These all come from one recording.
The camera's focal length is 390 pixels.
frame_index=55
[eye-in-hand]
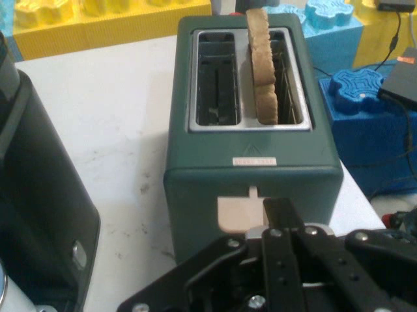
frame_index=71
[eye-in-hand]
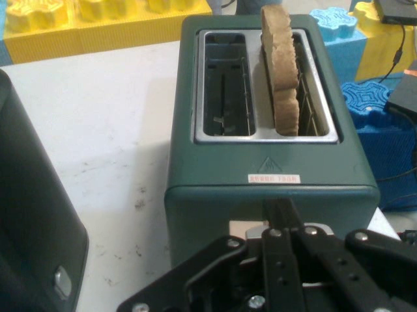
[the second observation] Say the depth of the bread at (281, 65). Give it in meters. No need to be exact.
0.24 m, roughly.
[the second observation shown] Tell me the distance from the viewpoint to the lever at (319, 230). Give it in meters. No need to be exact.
0.14 m or so.
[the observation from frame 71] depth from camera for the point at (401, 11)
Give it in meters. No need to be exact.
The camera is 1.07 m from the point at (401, 11).
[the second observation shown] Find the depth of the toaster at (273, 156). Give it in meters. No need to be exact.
It's roughly 0.24 m from the lens.
